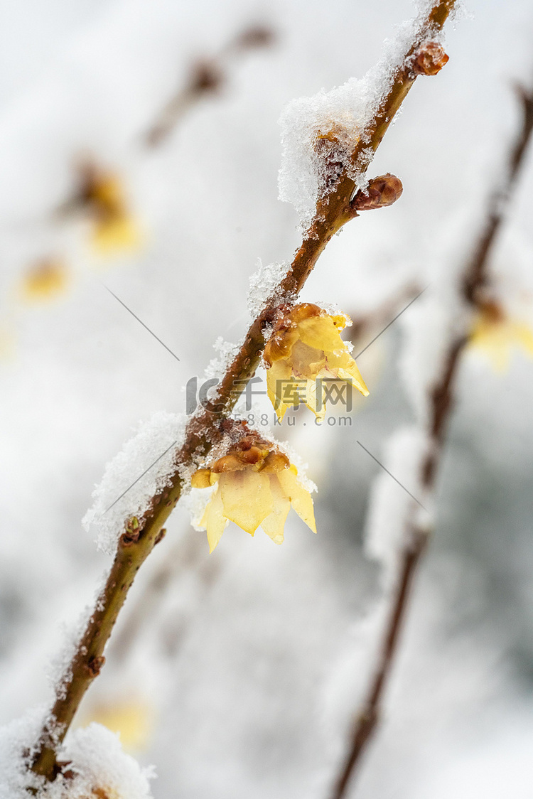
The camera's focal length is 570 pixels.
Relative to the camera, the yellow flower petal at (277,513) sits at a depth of 0.081 metres.
